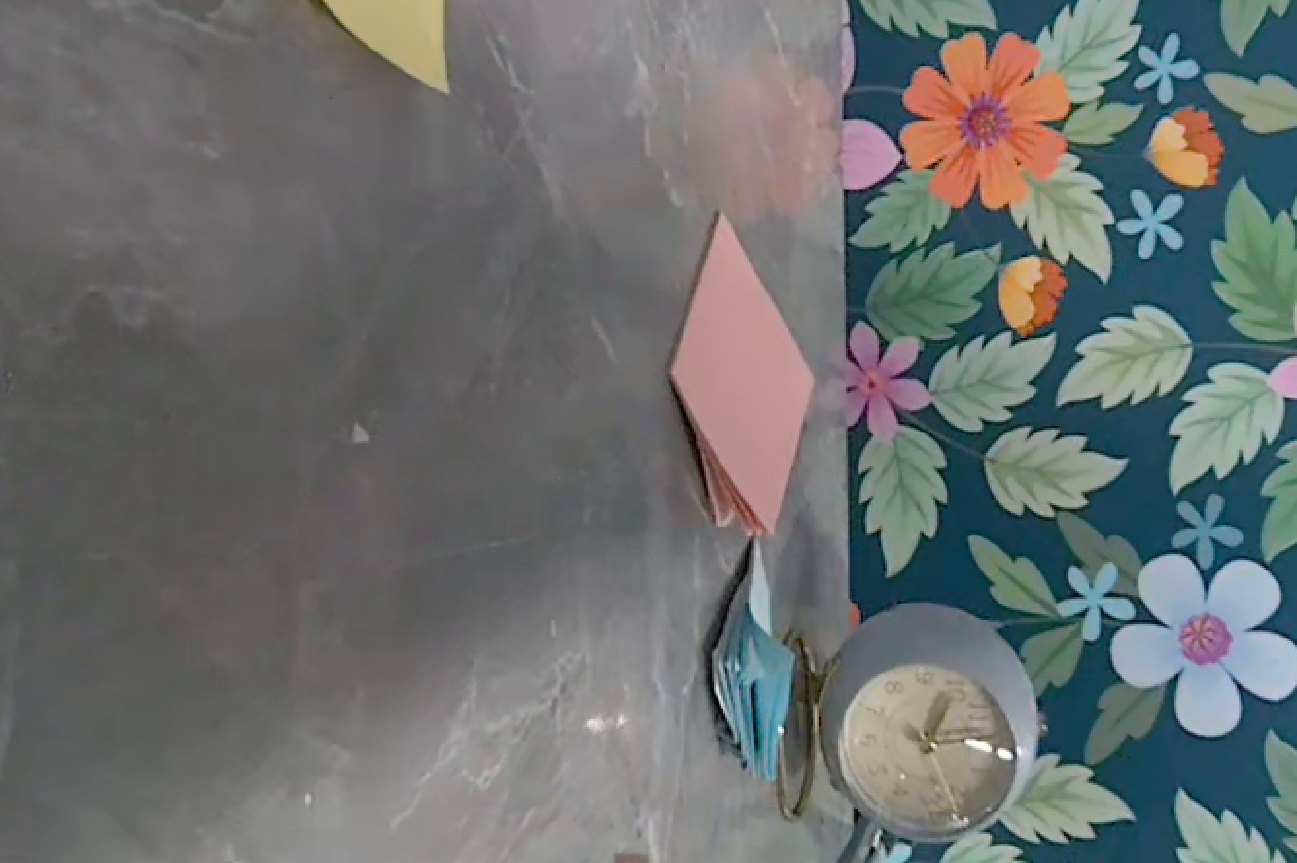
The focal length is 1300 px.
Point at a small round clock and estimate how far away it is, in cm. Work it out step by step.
Location: (926, 708)
Edges: (849, 791), (1011, 647)
Size in the image = √((1011 − 849)² + (791 − 647)²) = 217 px
Physical size ≈ 8.7 cm
Distance = focal length × physical size ÷ size in the image = 1300 × 8.7 ÷ 217 = 52.1 cm
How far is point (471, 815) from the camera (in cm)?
28.1
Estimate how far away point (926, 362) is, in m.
0.718
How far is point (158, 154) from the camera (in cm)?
19.2
